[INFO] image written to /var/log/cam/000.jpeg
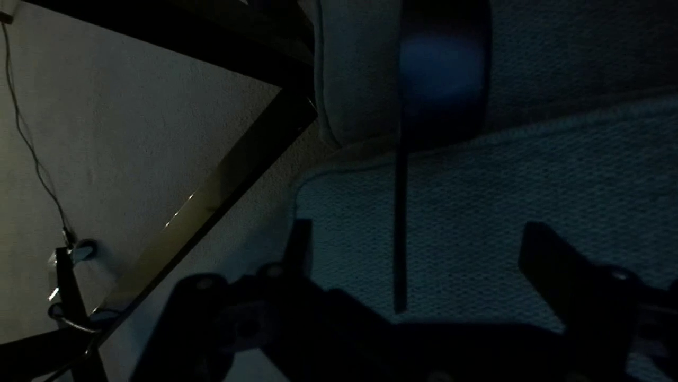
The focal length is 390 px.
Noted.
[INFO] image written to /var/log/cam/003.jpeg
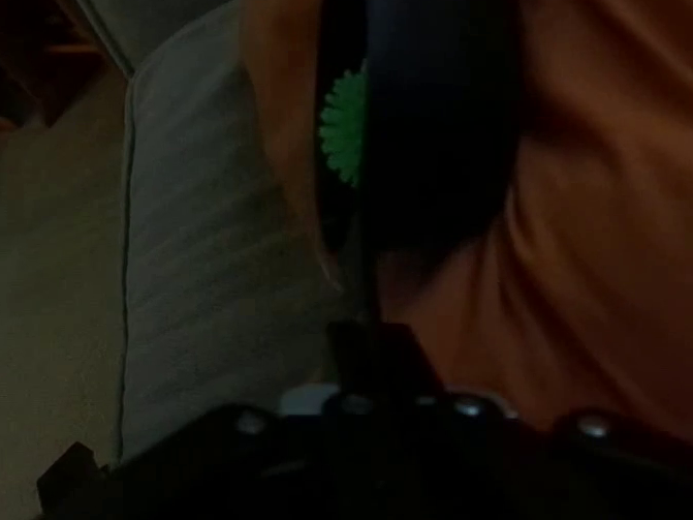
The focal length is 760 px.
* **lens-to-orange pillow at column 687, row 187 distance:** 16.7 centimetres
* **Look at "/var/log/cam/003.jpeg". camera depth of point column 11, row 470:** 104.0 centimetres
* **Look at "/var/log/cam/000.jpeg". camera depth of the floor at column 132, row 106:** 128.0 centimetres
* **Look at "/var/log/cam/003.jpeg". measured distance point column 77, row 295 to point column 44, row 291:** 9.4 centimetres
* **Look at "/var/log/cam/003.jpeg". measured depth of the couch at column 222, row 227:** 44.0 centimetres
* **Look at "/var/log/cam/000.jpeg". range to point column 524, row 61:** 21.1 centimetres
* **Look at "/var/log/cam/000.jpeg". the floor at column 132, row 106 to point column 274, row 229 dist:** 76.5 centimetres
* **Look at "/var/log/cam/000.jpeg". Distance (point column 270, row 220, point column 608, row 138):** 76.4 centimetres
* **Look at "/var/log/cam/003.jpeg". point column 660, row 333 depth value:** 17.3 centimetres
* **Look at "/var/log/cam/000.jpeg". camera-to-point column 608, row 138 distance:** 17.3 centimetres
